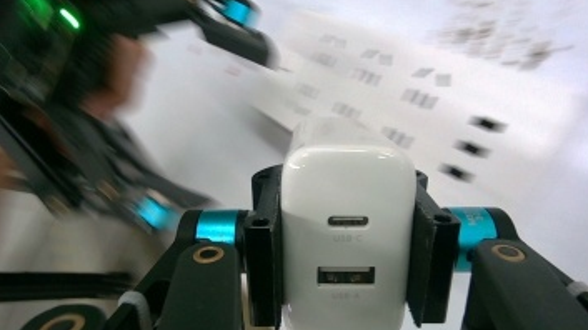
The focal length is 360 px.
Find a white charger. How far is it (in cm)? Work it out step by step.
Location: (348, 177)
Opposite edges: (284, 232), (410, 232)
Span in pixels = 410 - 284 = 126 px
True span ≈ 3.0 cm
Depth = focal length · true span / span in pixels = 360 · 3.0 / 126 = 8.6 cm
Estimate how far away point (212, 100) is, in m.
0.388
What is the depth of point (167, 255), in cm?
7.8
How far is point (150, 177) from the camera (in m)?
0.170
